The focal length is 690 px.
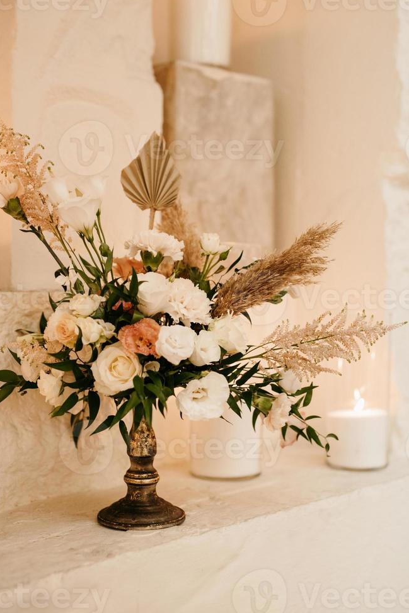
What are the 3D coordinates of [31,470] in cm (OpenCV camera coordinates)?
(-28, 26, 111)

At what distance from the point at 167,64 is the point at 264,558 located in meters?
0.98

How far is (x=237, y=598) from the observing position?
1006 mm

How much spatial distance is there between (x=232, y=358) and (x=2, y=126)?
442 millimetres

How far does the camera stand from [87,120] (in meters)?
1.23

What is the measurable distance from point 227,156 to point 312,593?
879mm

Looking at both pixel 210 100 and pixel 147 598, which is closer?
pixel 147 598

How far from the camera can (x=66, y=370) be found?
918mm

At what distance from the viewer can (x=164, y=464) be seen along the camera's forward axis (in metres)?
1.39

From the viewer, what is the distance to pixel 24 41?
3.73 ft

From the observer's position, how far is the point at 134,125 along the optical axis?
4.24ft

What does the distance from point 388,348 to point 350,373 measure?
9 cm

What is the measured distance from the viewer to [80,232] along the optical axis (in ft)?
3.09

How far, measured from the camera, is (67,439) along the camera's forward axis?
45.1 inches

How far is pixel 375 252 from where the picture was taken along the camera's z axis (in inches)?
55.8

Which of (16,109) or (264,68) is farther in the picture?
(264,68)

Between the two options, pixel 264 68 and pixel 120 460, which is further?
pixel 264 68

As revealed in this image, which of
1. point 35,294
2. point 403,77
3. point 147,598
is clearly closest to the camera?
point 147,598

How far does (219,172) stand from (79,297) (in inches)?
26.5

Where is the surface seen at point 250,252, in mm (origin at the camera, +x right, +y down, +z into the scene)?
(91, -106, 1359)

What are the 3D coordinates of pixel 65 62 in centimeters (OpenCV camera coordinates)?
(-24, -42, 119)

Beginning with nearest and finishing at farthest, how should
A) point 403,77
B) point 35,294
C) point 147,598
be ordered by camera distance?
point 147,598
point 35,294
point 403,77

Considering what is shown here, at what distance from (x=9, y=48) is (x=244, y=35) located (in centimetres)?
70
